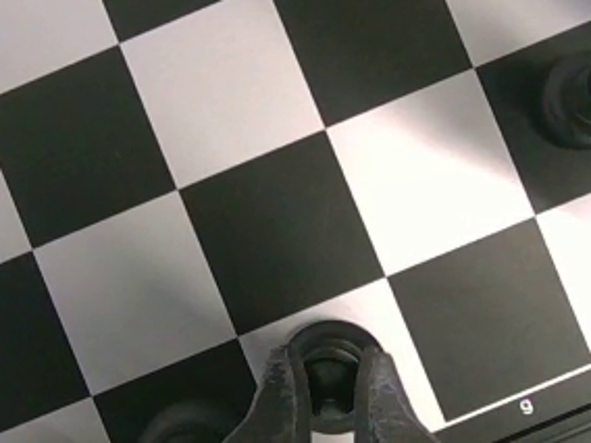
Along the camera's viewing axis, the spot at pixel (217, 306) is 181 millimetres out.
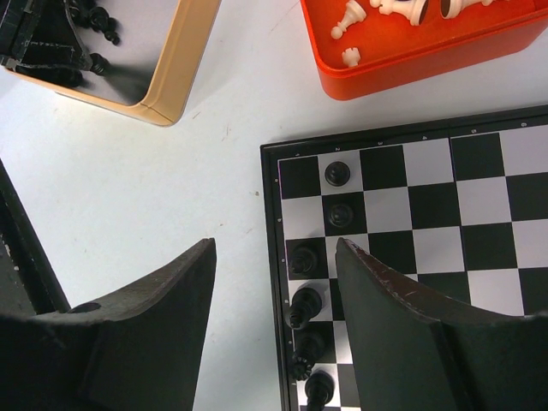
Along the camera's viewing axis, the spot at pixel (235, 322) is 321 millimetres out.
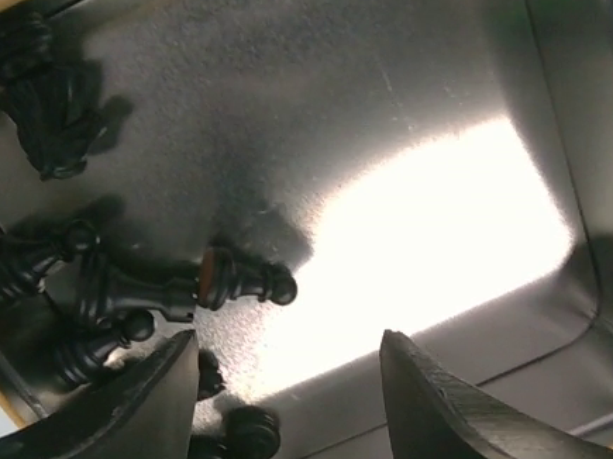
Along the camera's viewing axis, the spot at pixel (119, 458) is 83 millimetres out.
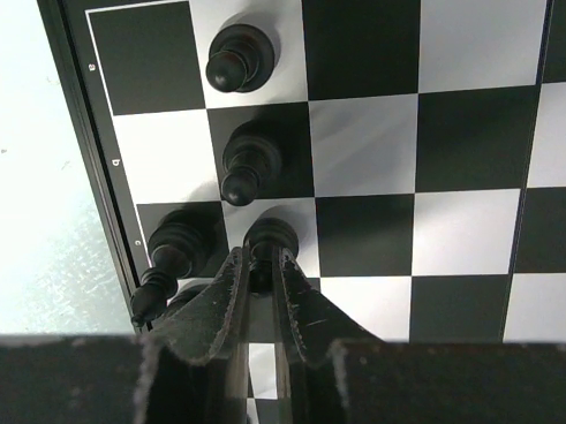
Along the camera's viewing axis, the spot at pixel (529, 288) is 175 millimetres out.
